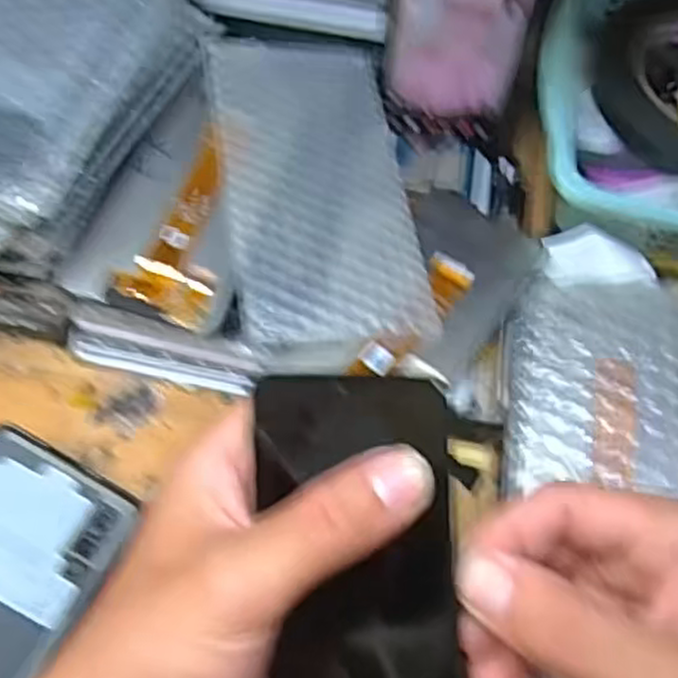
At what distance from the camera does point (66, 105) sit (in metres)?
0.303

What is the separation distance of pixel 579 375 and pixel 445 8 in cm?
19.5

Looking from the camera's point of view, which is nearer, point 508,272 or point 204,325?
point 204,325

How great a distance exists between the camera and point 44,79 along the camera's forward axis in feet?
0.998

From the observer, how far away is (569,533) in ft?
0.759

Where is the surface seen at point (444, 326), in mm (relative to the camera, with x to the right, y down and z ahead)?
(49, -6, 348)

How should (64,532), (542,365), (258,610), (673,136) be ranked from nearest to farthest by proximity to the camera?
(258,610), (64,532), (542,365), (673,136)

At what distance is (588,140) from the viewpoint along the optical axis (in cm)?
41.3

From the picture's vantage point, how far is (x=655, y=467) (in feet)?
1.066

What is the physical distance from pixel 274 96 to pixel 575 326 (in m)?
0.187

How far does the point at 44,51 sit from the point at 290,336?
156 mm

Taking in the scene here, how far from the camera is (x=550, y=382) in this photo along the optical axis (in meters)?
0.347

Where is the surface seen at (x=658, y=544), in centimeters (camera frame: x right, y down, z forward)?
(9.6, 6.1, 22.3)

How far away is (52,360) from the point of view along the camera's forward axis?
36.7cm

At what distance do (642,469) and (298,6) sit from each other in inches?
11.27

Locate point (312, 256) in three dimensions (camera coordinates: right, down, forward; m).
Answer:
(-0.012, -0.038, 0.341)

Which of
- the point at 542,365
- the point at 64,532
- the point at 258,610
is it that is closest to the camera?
the point at 258,610

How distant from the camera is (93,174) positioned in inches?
12.83

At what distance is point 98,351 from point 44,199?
99mm

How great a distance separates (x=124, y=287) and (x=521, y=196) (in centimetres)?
23.0

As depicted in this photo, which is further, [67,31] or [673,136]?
[673,136]

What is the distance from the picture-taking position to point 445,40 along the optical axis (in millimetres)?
387

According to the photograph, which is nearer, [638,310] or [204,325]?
[204,325]
